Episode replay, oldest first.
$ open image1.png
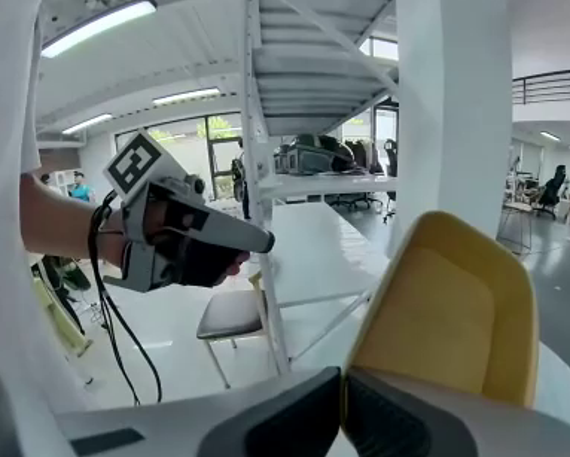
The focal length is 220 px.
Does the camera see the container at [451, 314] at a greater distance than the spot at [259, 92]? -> no
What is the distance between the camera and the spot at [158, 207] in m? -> 0.223 m
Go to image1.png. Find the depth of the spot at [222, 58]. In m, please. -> 3.288 m
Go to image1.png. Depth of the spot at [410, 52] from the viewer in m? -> 0.477 m
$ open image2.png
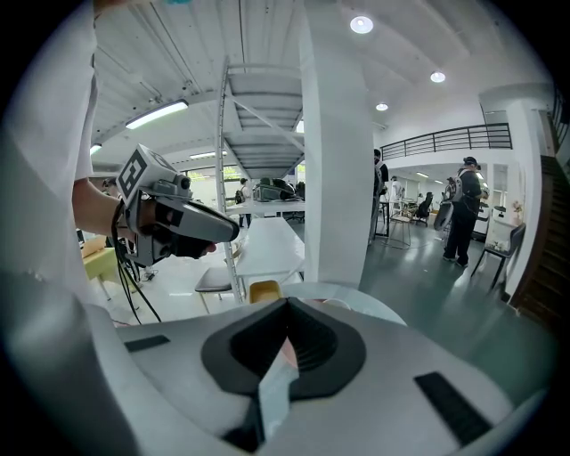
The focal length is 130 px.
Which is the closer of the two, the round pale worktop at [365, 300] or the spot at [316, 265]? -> the round pale worktop at [365, 300]
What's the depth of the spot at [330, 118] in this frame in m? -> 0.414 m
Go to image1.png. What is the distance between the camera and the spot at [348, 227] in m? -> 1.642 m
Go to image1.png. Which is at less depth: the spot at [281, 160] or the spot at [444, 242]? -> the spot at [444, 242]
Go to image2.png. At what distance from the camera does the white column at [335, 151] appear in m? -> 0.450 m
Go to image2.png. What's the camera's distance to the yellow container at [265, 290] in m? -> 0.521 m
